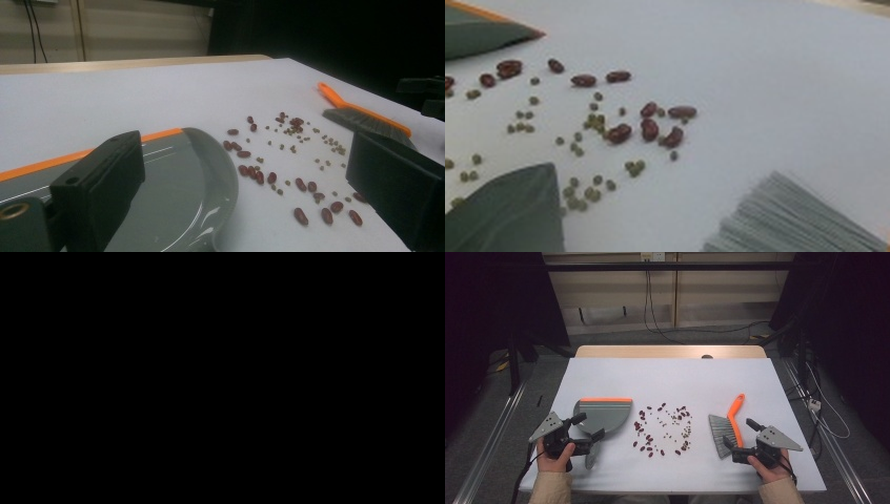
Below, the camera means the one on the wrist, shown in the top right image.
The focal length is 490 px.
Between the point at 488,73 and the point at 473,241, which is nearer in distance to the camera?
the point at 473,241

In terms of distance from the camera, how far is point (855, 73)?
0.314 metres

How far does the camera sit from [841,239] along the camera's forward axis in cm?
18.0

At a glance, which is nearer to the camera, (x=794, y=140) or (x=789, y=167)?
(x=789, y=167)

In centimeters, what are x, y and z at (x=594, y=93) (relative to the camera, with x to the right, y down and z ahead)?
(-4.3, -2.0, 31.0)

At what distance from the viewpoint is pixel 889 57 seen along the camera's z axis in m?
0.333

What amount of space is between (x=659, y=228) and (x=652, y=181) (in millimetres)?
32

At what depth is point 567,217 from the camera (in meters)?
0.212

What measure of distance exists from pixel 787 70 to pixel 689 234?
0.167m

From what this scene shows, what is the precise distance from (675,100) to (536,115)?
0.261 ft

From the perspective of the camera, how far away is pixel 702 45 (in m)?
0.370

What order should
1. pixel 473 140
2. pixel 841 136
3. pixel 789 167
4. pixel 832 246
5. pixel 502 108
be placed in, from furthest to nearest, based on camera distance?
pixel 502 108 > pixel 473 140 > pixel 841 136 > pixel 789 167 > pixel 832 246

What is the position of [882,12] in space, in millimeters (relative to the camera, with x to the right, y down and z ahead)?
(218, -116, 476)

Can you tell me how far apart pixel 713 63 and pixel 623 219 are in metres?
0.163

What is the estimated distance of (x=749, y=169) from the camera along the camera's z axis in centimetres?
23.0

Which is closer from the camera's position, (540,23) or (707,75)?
(707,75)

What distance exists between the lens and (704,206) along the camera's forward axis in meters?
0.210

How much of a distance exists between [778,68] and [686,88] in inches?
2.68

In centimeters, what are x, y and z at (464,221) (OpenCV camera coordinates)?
(-2.8, 1.3, 7.2)

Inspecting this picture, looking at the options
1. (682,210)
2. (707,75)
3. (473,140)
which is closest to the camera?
(682,210)

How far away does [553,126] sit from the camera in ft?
0.915

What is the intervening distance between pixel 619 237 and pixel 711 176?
0.178 ft

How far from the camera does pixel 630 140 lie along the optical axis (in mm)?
261
